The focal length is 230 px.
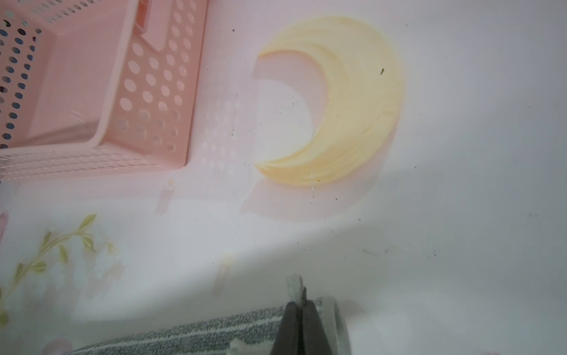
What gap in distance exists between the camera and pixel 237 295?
0.622 ft

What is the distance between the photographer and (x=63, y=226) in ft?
0.995

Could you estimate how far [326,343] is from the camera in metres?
0.069

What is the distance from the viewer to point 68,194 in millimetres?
315

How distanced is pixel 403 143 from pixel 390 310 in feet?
0.361

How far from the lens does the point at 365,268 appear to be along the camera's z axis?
157 millimetres

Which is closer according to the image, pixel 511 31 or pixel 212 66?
pixel 511 31

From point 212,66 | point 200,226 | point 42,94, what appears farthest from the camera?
point 42,94

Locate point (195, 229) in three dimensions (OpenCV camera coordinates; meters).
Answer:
(-0.083, 0.046, 0.223)

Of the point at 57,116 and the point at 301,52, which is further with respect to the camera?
the point at 57,116

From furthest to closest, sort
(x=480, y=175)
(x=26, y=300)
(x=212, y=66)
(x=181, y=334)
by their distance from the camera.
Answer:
(x=26, y=300)
(x=212, y=66)
(x=181, y=334)
(x=480, y=175)

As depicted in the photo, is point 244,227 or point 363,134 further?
point 244,227

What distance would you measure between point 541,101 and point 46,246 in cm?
51.0

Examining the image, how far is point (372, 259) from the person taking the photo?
0.157 m

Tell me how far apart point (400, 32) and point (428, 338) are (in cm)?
21.3

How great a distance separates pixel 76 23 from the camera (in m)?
0.405

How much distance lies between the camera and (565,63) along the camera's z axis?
0.140m

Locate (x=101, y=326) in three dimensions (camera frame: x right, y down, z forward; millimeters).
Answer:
(-182, 139, 239)

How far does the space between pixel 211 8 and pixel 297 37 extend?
133mm

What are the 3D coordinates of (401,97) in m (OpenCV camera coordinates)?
(0.092, -0.058, 0.177)

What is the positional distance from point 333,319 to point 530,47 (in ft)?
0.721

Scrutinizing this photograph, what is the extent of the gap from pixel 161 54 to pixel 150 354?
0.232 meters

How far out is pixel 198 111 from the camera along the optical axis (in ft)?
0.849
